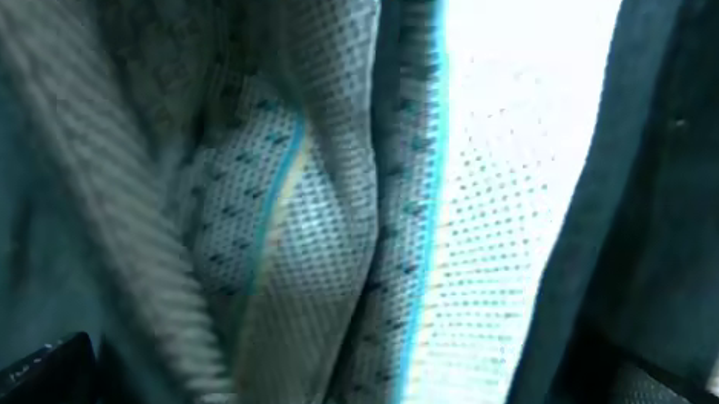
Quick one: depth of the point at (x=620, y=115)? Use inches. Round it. 4 inches
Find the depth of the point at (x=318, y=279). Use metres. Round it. 0.10 metres
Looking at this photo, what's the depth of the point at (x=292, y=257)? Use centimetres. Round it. 10 centimetres
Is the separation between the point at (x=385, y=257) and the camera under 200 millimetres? Yep
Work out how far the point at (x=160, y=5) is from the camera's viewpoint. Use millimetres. 102 millimetres
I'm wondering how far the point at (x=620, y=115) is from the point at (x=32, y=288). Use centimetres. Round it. 13 centimetres
